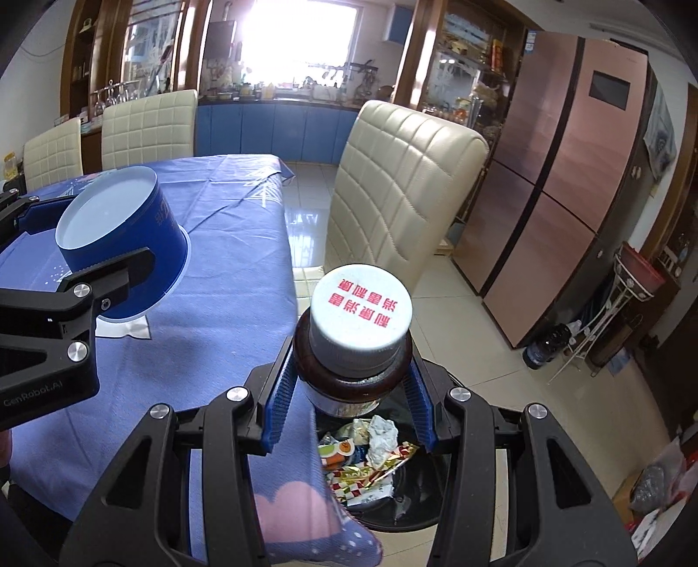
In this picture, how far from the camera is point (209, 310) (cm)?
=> about 24.4 centimeters
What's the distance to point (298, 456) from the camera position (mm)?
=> about 163 millimeters
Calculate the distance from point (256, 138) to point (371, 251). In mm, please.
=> about 2965 millimeters
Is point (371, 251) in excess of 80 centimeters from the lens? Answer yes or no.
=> no
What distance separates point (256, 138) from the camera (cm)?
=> about 270.3 centimeters
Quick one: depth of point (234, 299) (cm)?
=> about 26.1 centimeters
